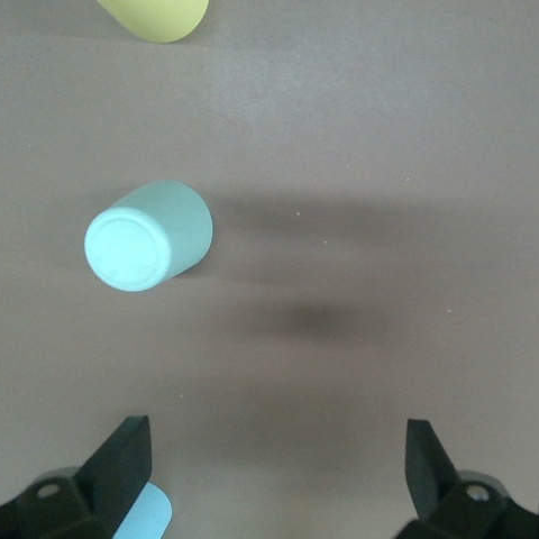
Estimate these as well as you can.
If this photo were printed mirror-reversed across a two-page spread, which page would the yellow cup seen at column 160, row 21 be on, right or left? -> Right.
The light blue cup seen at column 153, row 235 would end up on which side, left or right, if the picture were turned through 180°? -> Right.
